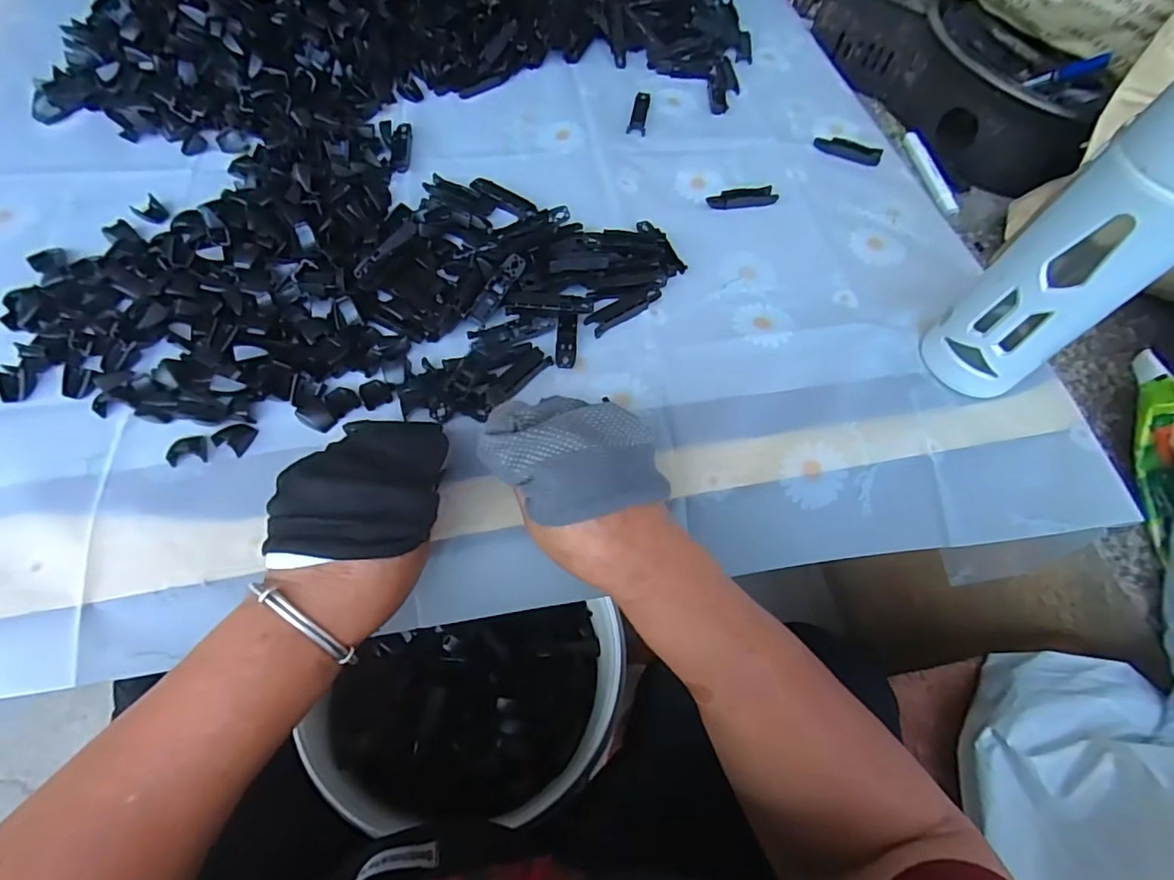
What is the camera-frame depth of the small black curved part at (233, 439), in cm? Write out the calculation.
Opposite edges: (212, 434), (246, 451)
Real size across the line of sight ≈ 2.5 cm
Apparent size = √((246 - 212)² + (451 - 434)²) = 38 px
Focal length ≈ 550 px
Distance = focal length × real size / apparent size = 550 × 2.5 / 38 = 36.2 cm
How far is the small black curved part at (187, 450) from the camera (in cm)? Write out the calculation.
Opposite edges: (165, 454), (209, 447)
Real size across the line of sight ≈ 2.8 cm
Apparent size = √((209 - 165)² + (454 - 447)²) = 45 px
Distance = focal length × real size / apparent size = 550 × 2.8 / 45 = 34.2 cm
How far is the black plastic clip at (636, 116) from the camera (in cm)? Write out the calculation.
Opposite edges: (642, 92), (636, 132)
Real size across the line of sight ≈ 4.2 cm
Apparent size = √((642 - 636)² + (132 - 92)²) = 40 px
Distance = focal length × real size / apparent size = 550 × 4.2 / 40 = 57.8 cm
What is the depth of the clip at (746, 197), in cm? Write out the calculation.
Opposite edges: (705, 202), (778, 194)
Real size across the line of sight ≈ 6.7 cm
Apparent size = √((778 - 705)² + (202 - 194)²) = 73 px
Distance = focal length × real size / apparent size = 550 × 6.7 / 73 = 50.5 cm
